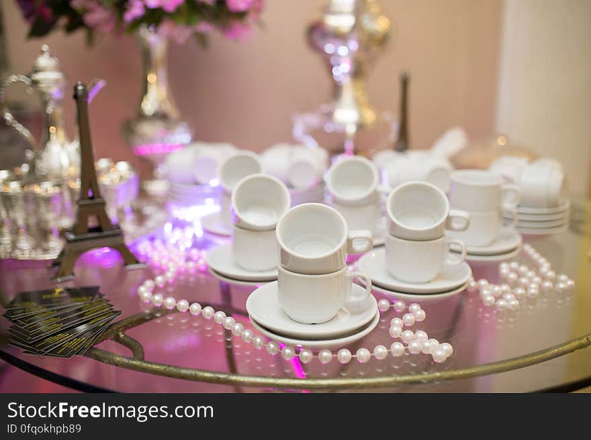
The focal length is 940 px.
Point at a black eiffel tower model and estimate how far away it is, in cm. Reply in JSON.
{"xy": [90, 206], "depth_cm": 98.6}
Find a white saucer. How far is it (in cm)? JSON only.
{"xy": [292, 328], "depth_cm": 80.3}
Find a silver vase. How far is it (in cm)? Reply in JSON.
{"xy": [155, 113], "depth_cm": 130.9}
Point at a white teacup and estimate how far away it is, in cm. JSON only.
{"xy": [317, 294], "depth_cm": 80.1}
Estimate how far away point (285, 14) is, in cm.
168.6
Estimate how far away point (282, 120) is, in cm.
175.8
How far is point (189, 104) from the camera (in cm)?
172.2
